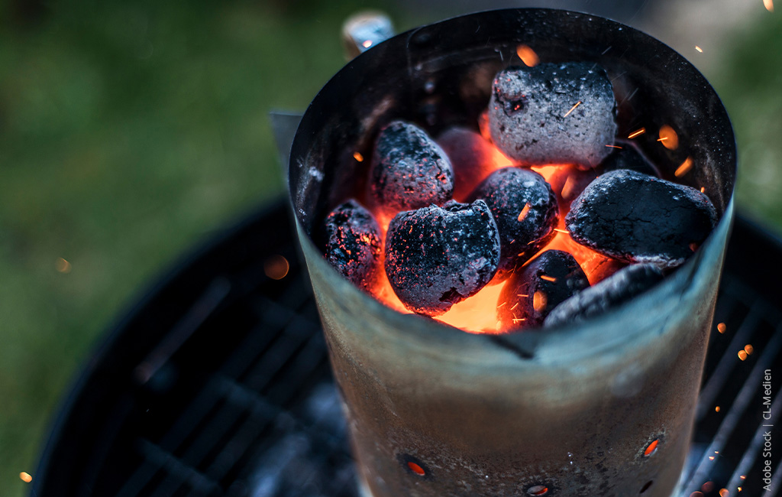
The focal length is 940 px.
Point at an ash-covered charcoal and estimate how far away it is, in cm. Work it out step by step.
Location: (641, 218)
Edge pixels: (569, 212), (715, 224)
Apparent span = √((715 − 569)² + (224 − 212)²) = 146 px
True span ≈ 6.0 cm
Distance from the camera = focal length × true span / apparent span = 940 × 6.0 / 146 = 38.6 cm
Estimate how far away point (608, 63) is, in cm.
43.5
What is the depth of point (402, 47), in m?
0.432
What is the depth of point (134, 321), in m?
0.573
